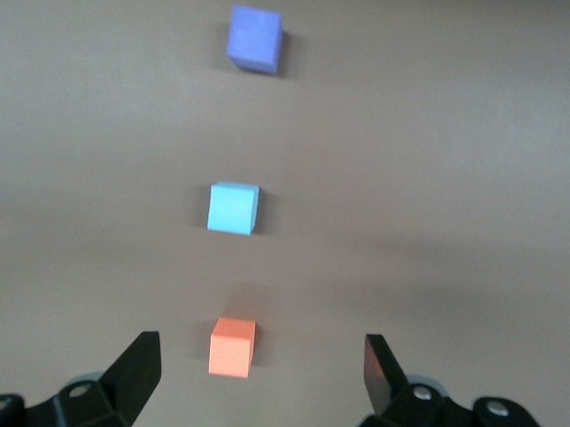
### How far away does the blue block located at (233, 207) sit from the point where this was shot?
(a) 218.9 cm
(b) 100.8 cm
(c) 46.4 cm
c

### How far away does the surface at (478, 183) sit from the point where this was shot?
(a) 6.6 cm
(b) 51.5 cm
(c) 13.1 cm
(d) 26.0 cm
b

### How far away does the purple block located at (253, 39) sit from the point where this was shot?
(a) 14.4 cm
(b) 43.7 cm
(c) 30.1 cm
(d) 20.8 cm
b

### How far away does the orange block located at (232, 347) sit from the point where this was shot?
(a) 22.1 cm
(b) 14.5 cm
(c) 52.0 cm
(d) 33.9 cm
c

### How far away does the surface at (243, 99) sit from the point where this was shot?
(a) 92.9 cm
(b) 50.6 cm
b

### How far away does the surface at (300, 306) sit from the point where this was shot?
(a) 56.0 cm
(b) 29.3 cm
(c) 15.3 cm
a

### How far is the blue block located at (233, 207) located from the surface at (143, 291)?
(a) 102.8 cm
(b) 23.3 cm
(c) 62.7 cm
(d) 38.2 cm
b

